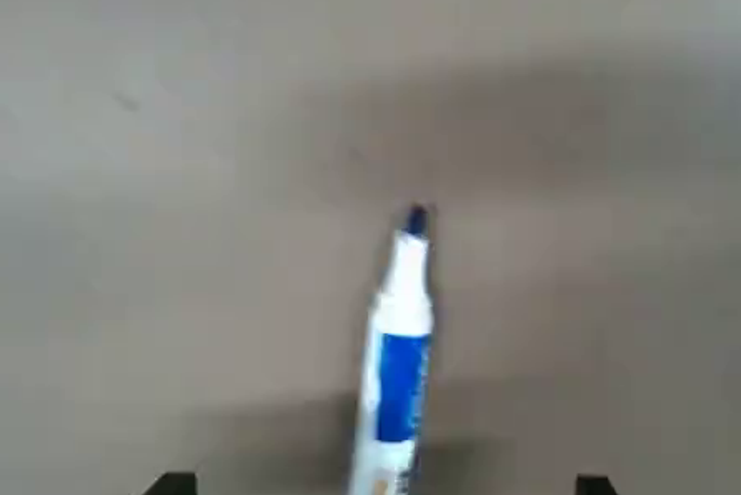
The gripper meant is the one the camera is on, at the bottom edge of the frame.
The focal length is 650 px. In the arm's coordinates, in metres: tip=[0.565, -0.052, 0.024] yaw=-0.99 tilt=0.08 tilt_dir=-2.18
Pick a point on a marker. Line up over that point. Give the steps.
Marker: pixel (388, 419)
Where the gripper would land: (391, 461)
Error right in the image ≈ 0.000 m
Error up in the image ≈ 0.012 m
Image right, in the arm's axes = (cos(yaw), sin(yaw)) = (cos(-0.99), sin(-0.99)) = (0.549, -0.836)
Image up, in the arm's axes = (-sin(yaw), cos(yaw)) = (0.836, 0.549)
Move = error right · image right + error up · image up = 0.000 · (0.549, -0.836) + 0.012 · (0.836, 0.549) = (0.010, 0.007) m
Target = tip + move = (0.565, -0.052) + (0.010, 0.007) = (0.575, -0.045) m
Distance to move = √(0.010² + 0.007²) = 0.012 m
Lined up to begin with (within 0.02 m)? 0.012 < 0.02, so yes
